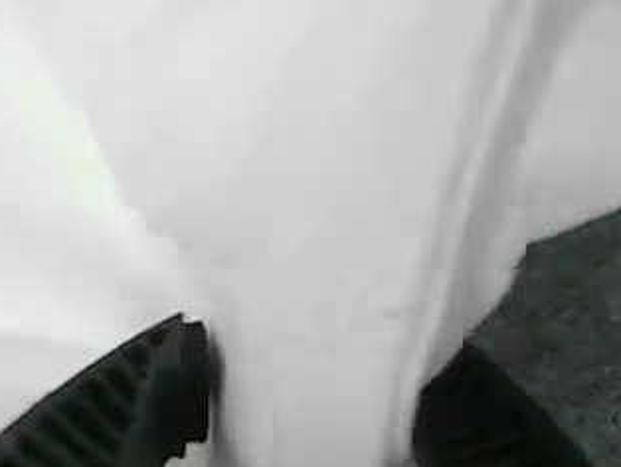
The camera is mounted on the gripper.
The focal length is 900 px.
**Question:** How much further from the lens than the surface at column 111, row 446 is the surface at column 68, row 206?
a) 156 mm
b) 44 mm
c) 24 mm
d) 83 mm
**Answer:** d)

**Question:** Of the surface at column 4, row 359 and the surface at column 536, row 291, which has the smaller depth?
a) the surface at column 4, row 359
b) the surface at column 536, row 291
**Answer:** a)

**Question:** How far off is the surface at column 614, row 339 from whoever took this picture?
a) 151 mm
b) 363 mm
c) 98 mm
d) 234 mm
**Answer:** d)

